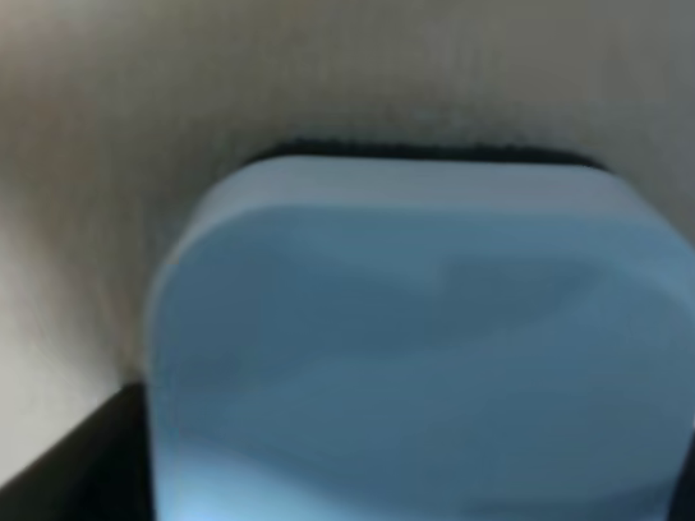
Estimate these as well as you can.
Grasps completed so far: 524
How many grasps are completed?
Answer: 524 grasps
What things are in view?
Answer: A pale blue rounded object, black gripper parts, a greyish-beige surface
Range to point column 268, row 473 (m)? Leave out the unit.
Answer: 0.082
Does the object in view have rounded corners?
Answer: Yes, its visible corners are rounded.
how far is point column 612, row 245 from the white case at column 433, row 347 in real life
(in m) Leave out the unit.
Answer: 0.019
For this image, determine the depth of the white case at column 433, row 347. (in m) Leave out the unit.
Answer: 0.074
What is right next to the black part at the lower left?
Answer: The pale blue rounded object
